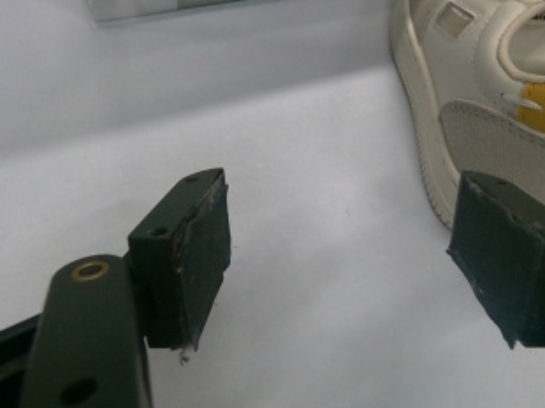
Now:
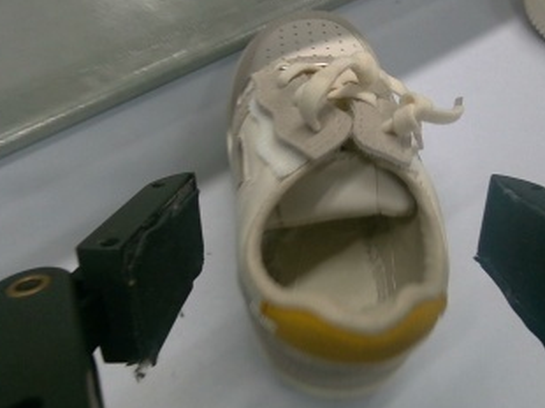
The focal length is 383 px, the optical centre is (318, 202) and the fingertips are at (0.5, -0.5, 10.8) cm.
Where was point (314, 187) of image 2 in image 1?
[528, 41]
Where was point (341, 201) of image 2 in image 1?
out of view
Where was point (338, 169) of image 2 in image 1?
out of view
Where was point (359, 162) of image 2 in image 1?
out of view
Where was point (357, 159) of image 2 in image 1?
out of view
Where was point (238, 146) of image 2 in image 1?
[439, 13]
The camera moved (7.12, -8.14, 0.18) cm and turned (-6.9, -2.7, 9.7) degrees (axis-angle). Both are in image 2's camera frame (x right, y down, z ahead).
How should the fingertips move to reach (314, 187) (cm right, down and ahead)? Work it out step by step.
In image 1: (528, 41)
Lens distortion: small
Corrected for the turn = (528, 41) rotated by (6.9, 2.7, -9.7) degrees = (530, -61)
Shift in y = -61 - 187 = -248 px
Pixels from centre = -61 - 202 = -263 px
Depth = (focal length * move down - pixels from centre * move ahead) / shift = (383 * (-8.14) - (-263) * 0.18) / (-248) = (-3117.62 - (-47.34)) / (-248) = -3070.28 / (-248) = 12.4 cm
Right of the camera = (x - centre x) * depth / focal length = (314 - 318) * 12.4 / 383 = -0.1 cm
Down from the camera = (y - centre y) * depth / focal length = (187 - 202) * 12.4 / 383 = -0.5 cm
From the fingertips = (right, down, depth) - fingertips = (-0.1, -0.5, 12.4) - (0.5, -0.5, 10.8) = (-0.6, 0.0, 1.6) cm
Between the fingers? no
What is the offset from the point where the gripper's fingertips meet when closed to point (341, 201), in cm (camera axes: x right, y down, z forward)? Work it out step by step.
In image 1: out of view, so can't triangulate
Depth by eye ≈ 12.2 cm
Right of the camera = (x - centre x) * depth / focal length = (341 - 318) * 12.2 / 383 = 0.7 cm
Down from the camera = (y - centre y) * depth / focal length = (201 - 202) * 12.2 / 383 = 0.0 cm
From the fingertips = (right, down, depth) - fingertips = (0.7, 0.0, 12.2) - (0.5, -0.5, 10.8) = (0.2, 0.5, 1.4) cm
Between the fingers? maybe
